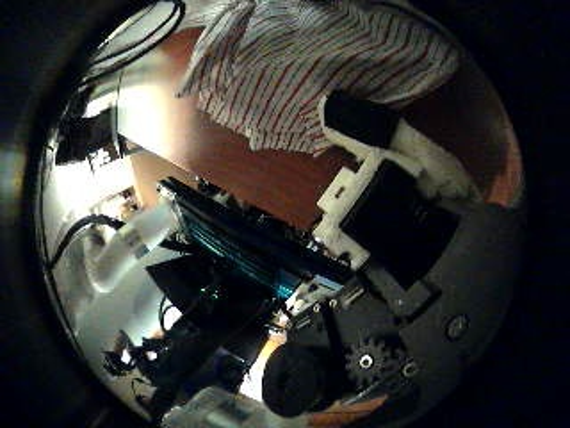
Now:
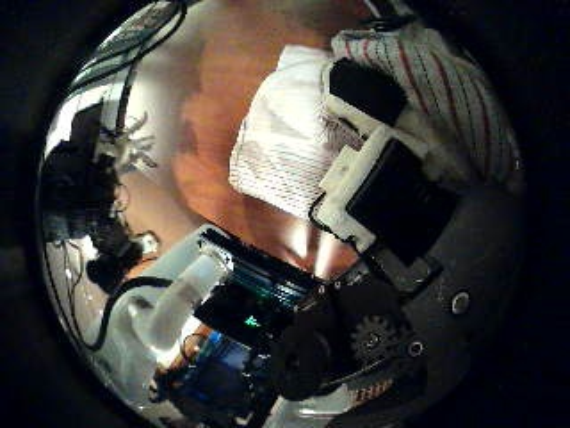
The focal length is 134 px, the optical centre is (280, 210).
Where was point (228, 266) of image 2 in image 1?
[178, 213]
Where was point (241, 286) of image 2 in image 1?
[200, 245]
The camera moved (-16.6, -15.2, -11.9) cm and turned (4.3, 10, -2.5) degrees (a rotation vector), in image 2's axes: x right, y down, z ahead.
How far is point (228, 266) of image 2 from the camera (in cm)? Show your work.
Same point in image 1: (178, 213)
Lens distortion: too large to triangulate
Depth ≈ 36.4 cm
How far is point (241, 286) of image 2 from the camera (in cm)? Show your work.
Same point in image 1: (200, 245)
Lens distortion: too large to triangulate
Depth ≈ 41.6 cm
